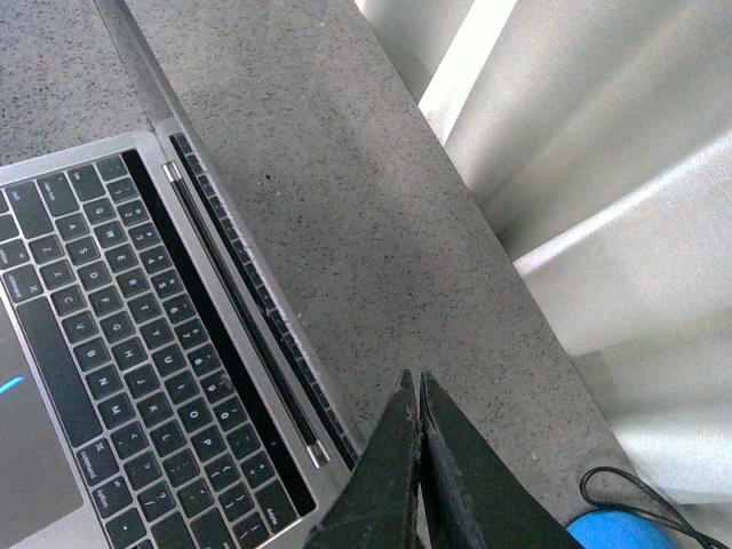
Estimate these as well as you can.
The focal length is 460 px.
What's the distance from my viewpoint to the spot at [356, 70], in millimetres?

428

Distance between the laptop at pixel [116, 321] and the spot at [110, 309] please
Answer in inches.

0.4

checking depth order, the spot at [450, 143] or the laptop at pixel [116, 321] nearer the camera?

laptop at pixel [116, 321]

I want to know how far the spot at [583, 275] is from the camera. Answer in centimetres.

33.1

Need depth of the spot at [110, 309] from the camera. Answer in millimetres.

289

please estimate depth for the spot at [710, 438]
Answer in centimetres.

29.5

